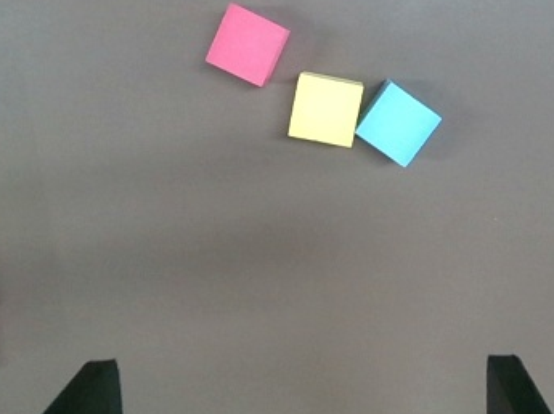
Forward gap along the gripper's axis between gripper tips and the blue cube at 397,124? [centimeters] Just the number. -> 43.6
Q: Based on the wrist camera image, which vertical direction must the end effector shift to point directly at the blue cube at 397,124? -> up
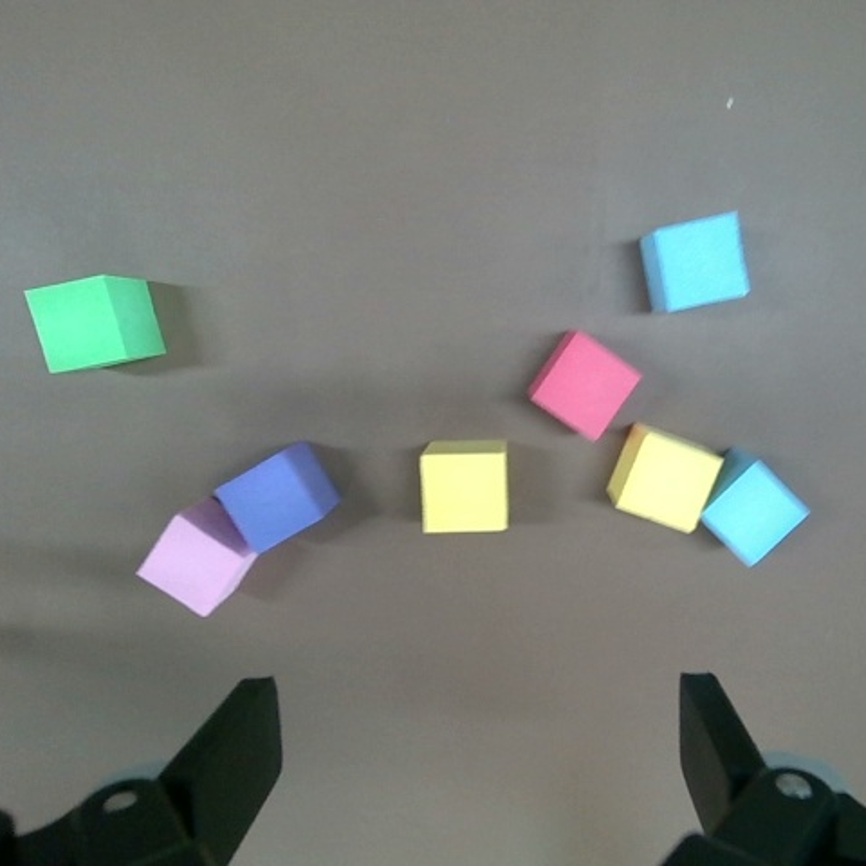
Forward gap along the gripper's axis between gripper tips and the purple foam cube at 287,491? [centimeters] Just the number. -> 36.1
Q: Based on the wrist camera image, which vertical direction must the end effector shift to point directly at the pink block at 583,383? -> up
